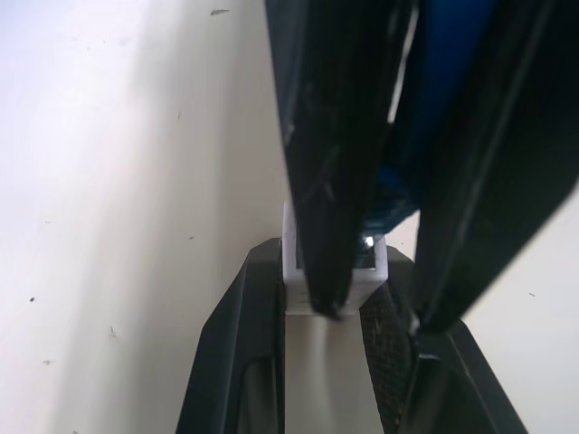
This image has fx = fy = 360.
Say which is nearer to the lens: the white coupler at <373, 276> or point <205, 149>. The white coupler at <373, 276> is closer.
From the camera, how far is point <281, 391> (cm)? About 6.4 cm from the camera.
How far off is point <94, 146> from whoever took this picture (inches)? 4.6 in or so.
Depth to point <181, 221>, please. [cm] Point <181, 221> sits about 10.8 cm away.
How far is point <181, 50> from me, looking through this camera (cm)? Looks like 13.1 cm.
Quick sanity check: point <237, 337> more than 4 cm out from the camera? Yes.
